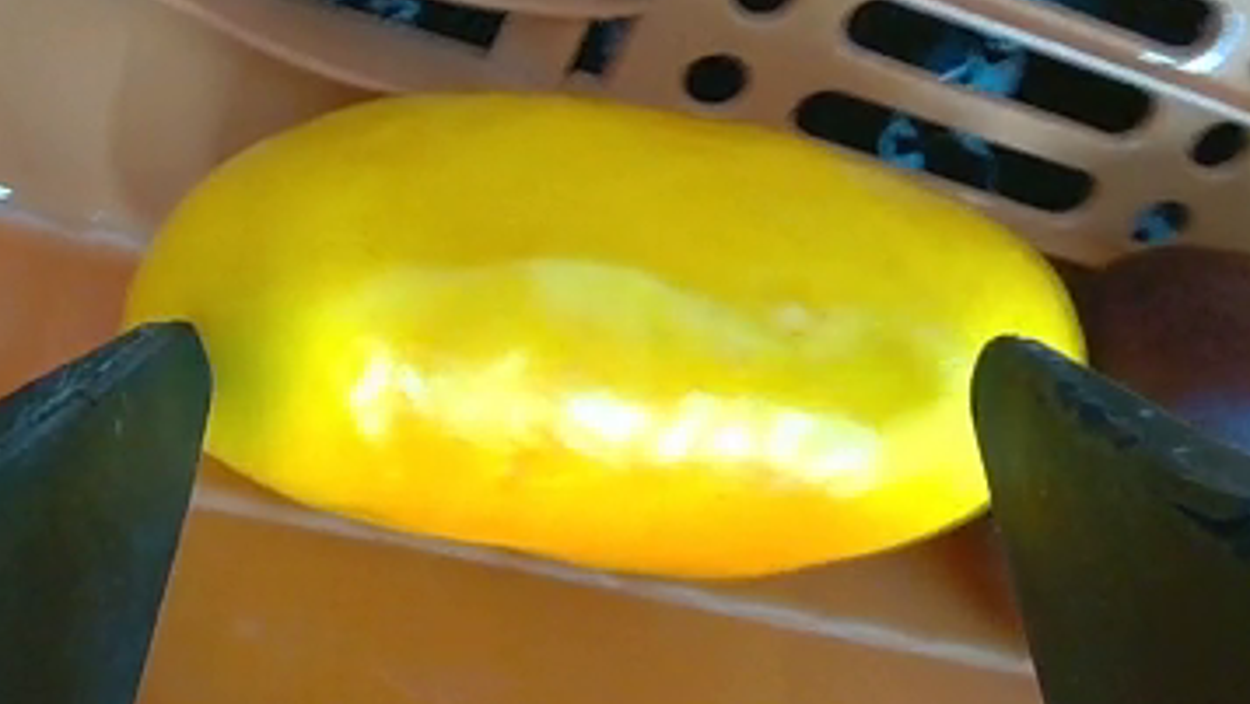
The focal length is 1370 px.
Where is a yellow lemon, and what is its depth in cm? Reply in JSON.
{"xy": [568, 327], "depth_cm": 14.7}
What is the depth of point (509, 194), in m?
0.15
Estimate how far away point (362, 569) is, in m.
0.18
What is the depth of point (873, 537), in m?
0.16
